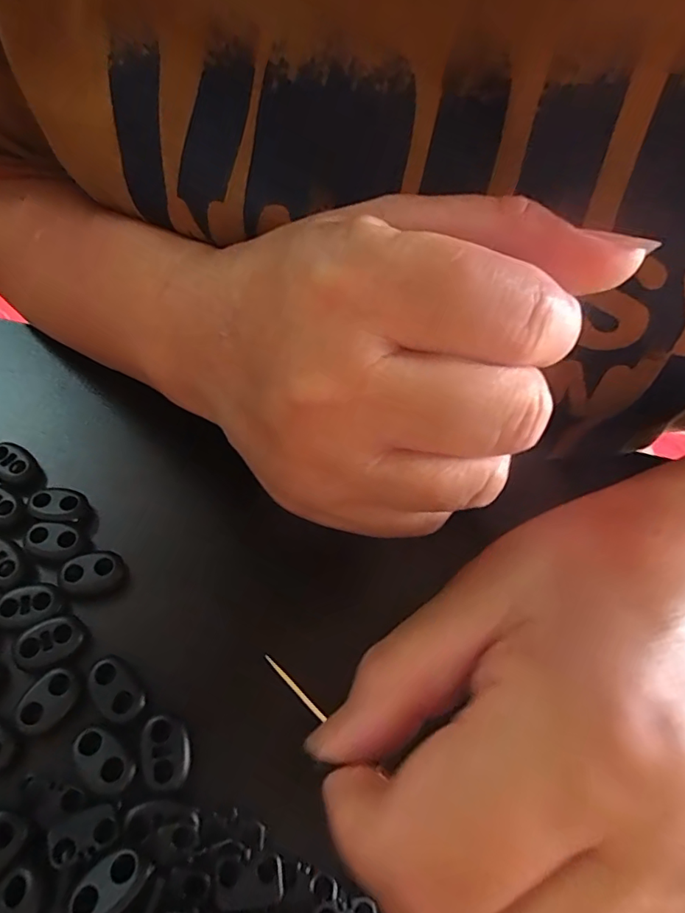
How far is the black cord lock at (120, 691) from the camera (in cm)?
15.9
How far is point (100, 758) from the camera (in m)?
0.146
